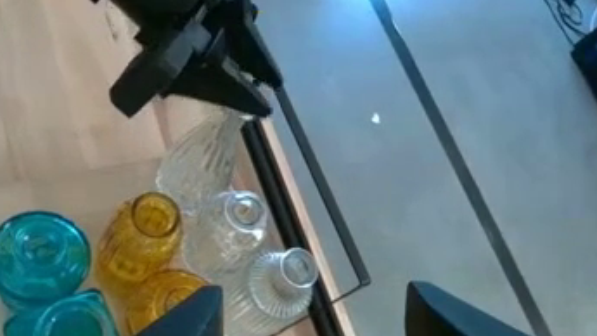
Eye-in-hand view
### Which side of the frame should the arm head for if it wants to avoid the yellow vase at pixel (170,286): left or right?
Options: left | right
right

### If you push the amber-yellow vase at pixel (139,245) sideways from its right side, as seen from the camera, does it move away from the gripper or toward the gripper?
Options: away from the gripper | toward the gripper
away from the gripper

